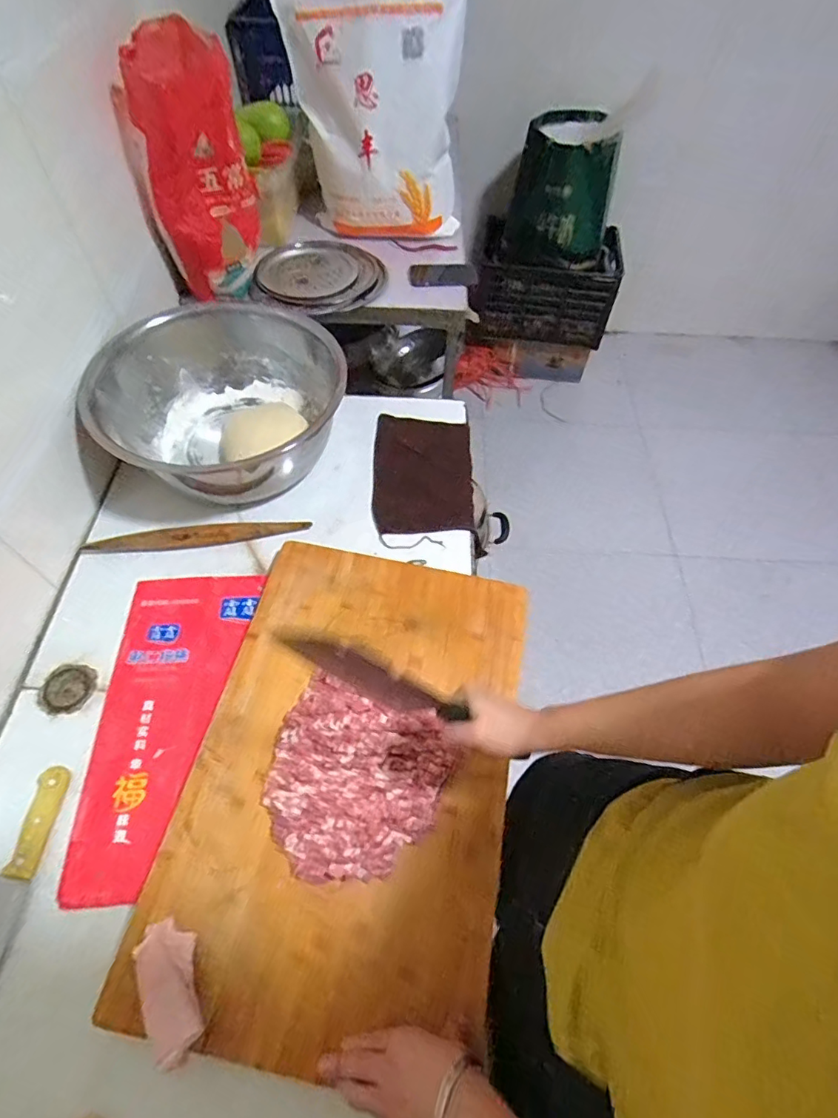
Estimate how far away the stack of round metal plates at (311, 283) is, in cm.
117.9
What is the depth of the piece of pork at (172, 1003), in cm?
50.0
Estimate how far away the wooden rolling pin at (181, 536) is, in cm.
80.9
